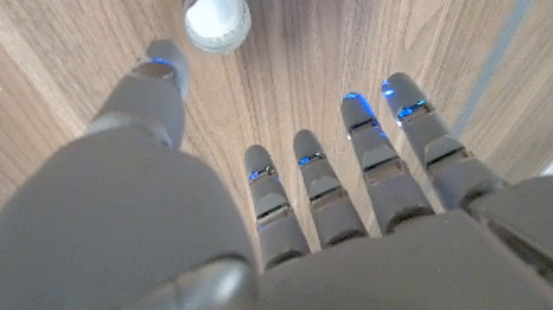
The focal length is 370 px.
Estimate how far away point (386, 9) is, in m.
0.258
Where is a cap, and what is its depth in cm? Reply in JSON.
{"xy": [216, 16], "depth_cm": 20.4}
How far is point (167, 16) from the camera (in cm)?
21.0
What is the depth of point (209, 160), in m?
0.325
